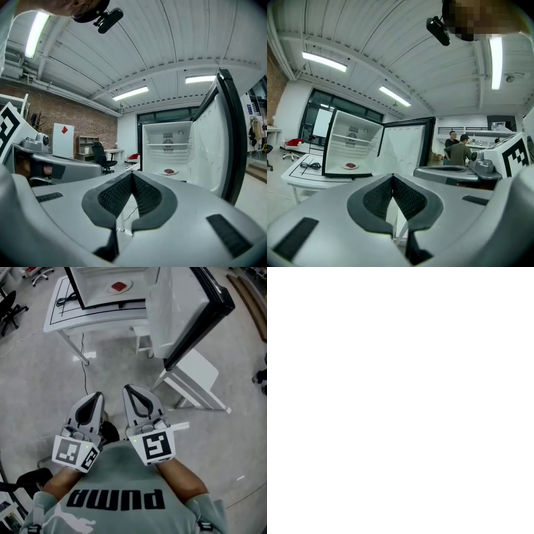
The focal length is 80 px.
Query: What's the z-distance of the plate at (344, 166) from the camera?
Options: 0.5 meters | 0.2 meters | 1.1 meters | 2.2 meters
Result: 0.5 meters
Query: Is the separation between the spot at (433, 93) and the camera under 3.1 meters?
Options: No | Yes
Result: Yes
Query: Say the depth of the spot at (321, 124).
Options: 0.2 meters | 1.8 meters | 0.9 meters | 0.4 meters
Result: 1.8 meters
Query: Out of the spot at (398, 115) and the spot at (389, 106), which is closer in?
Options: the spot at (389, 106) | the spot at (398, 115)
Result: the spot at (389, 106)
